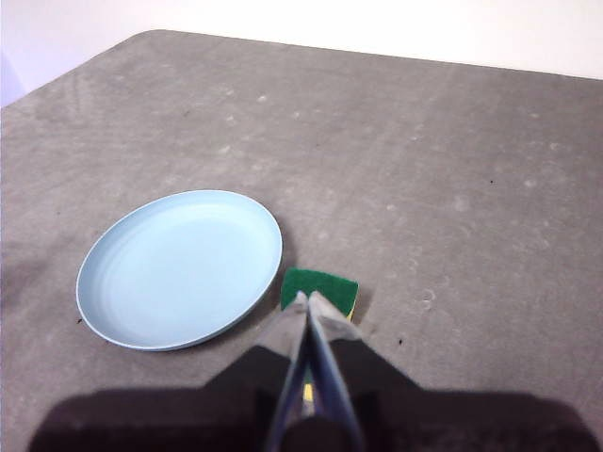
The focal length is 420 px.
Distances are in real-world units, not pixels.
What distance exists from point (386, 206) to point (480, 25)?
14.86 inches

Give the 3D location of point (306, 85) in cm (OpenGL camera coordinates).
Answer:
(-0.4, 22.9, -69.7)

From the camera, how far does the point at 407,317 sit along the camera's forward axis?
373 mm

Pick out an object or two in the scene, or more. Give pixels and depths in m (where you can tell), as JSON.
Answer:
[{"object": "sponge", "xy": [320, 289]}, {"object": "plate", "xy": [180, 268], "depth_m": 0.431}]

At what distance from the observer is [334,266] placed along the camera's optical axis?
1.383ft

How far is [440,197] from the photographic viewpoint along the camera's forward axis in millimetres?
477

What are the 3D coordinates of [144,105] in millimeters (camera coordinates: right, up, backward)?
(-267, 194, -694)

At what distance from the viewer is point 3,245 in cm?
48.9

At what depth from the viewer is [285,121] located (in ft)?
2.041

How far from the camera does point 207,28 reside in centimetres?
89.5

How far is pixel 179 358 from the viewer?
0.366m

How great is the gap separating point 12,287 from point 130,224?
0.132m

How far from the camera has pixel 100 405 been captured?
55mm

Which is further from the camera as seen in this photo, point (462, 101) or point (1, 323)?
point (462, 101)

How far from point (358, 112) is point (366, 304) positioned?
13.12 inches

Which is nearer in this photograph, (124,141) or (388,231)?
(388,231)

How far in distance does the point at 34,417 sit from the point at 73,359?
5.2 centimetres

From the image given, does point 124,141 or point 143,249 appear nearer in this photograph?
point 143,249
